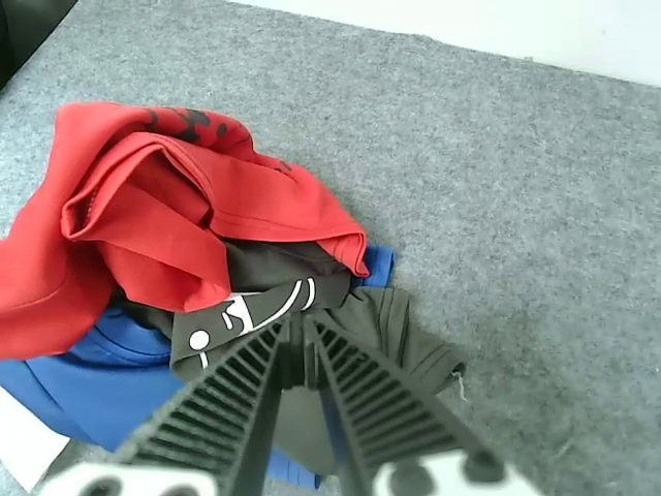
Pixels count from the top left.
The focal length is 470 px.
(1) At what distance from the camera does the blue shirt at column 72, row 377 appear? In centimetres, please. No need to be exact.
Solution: 25 centimetres.
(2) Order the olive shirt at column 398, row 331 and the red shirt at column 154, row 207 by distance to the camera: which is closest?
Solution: The red shirt.
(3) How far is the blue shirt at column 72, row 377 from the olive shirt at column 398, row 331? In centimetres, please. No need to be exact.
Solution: 20 centimetres.
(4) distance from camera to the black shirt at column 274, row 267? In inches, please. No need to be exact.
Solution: 11 inches.
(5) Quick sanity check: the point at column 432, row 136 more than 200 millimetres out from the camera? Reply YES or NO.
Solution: YES.
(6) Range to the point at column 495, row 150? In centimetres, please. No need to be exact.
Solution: 42 centimetres.
